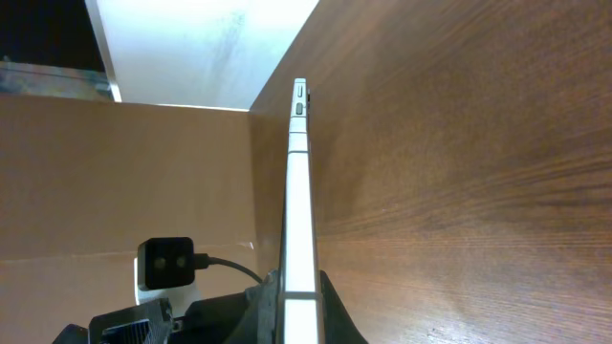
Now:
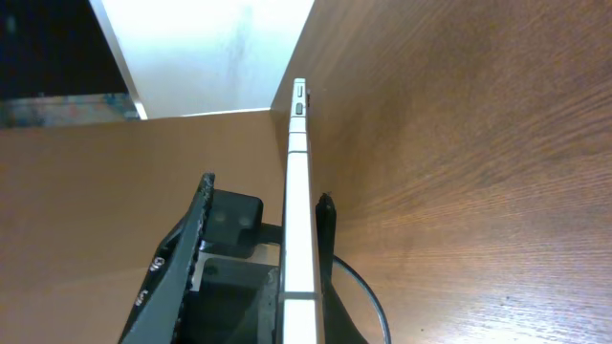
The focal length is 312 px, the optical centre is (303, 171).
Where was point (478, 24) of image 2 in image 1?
[442, 89]
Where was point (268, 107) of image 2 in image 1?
[247, 109]
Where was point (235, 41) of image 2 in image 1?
[224, 44]
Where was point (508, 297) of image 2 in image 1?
[434, 329]
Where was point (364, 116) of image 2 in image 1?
[336, 141]
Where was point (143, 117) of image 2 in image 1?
[117, 99]
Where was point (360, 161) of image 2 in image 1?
[327, 182]
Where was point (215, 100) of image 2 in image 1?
[195, 95]
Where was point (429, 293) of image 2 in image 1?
[370, 315]
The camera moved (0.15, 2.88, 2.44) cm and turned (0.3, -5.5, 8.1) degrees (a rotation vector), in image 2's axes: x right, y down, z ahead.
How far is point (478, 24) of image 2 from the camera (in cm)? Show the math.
Same point in image 1: (442, 89)
Lens distortion: small
With the camera's turn undone = (442, 89) rotated by (-0.3, 5.5, -8.1) degrees = (466, 65)
Shift in y = 65 - 24 = 41 px
Pixels from centre = 65 - 171 = -106 px
Depth = (focal length * move down - pixels from centre * move ahead) / shift = (312 * 2.88 - (-106) * 2.44) / 41 = (898.56 - (-258.64)) / 41 = 1157.2 / 41 = 28.2 cm
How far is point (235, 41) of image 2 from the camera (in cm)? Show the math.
Same point in image 1: (224, 44)
Lens distortion: small
With the camera's turn undone = (224, 44) rotated by (-0.3, 5.5, -8.1) degrees = (239, 59)
Shift in y = 59 - 41 = 18 px
Pixels from centre = 59 - 171 = -112 px
Depth = (focal length * move down - pixels from centre * move ahead) / shift = (312 * 2.88 - (-112) * 2.44) / 18 = (898.56 - (-273.28)) / 18 = 1171.84 / 18 = 65.1 cm
